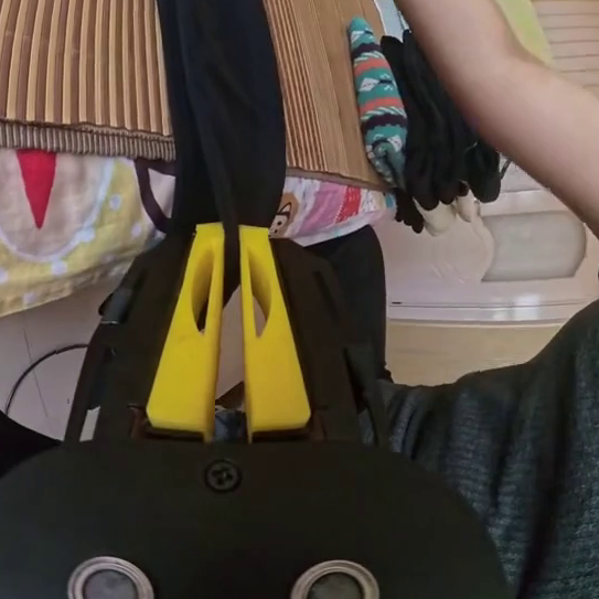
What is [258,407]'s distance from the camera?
0.07 meters

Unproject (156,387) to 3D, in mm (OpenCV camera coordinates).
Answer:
(-32, 22, 67)

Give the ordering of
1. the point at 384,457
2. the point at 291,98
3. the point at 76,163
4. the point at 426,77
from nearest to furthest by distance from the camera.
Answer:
the point at 384,457 → the point at 76,163 → the point at 291,98 → the point at 426,77

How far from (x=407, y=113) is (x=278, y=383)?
2.068ft

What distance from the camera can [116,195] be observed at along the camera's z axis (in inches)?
5.14

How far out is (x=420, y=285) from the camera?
2.33 metres

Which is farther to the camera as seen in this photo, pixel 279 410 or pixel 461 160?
pixel 461 160

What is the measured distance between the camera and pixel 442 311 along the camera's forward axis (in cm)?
229.4

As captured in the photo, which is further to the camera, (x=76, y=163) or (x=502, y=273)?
(x=502, y=273)

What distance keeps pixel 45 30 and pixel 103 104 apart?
0.05 m

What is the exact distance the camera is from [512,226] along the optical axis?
6.391 feet

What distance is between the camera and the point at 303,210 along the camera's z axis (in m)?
0.32

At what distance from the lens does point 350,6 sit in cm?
51.1

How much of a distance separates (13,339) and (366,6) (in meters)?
1.34

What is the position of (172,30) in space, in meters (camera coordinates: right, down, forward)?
(-0.070, -0.157, 0.126)

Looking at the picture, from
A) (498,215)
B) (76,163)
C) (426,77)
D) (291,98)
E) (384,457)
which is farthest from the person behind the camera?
(498,215)

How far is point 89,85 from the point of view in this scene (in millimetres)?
97

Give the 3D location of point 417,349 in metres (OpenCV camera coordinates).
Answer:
(0.546, 0.240, 1.418)

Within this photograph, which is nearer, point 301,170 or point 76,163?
point 76,163

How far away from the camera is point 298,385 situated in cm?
7.5

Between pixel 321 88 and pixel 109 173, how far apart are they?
1.057ft

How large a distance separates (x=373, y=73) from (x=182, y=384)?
0.66 m

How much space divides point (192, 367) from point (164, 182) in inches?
4.96
